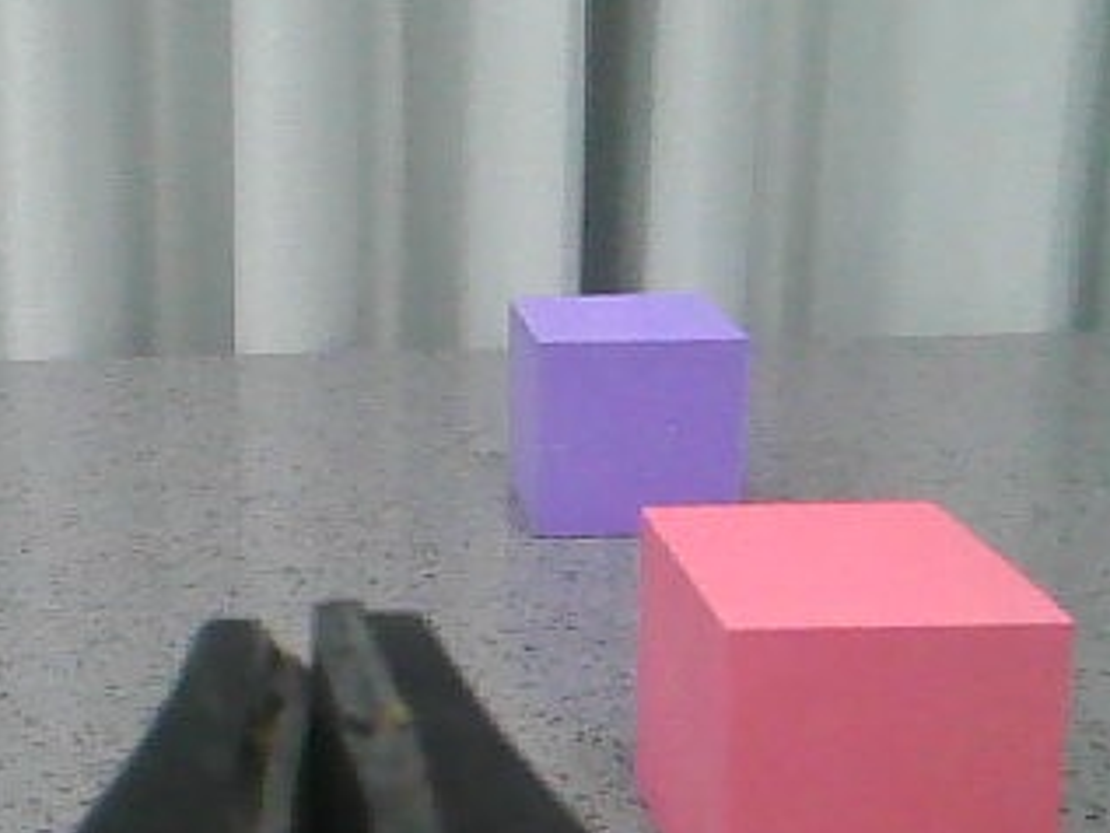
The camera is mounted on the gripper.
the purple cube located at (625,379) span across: 6.6 centimetres
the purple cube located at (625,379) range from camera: 49.2 centimetres
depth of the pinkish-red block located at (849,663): 29.2 centimetres
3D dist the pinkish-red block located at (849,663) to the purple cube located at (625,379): 20.5 centimetres
